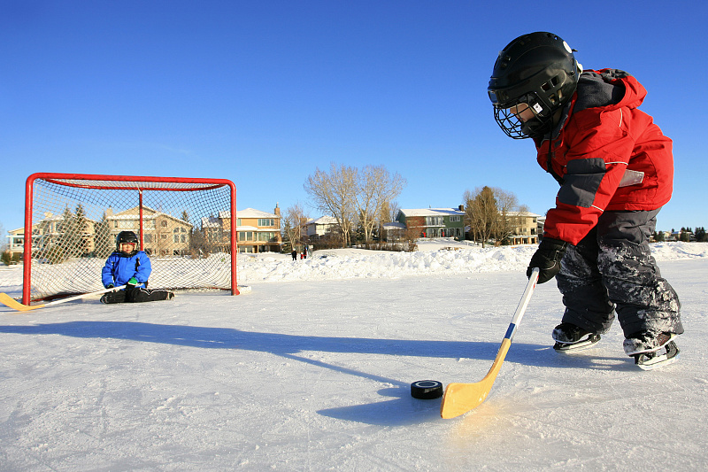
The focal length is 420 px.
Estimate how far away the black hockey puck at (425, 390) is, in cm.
142.5
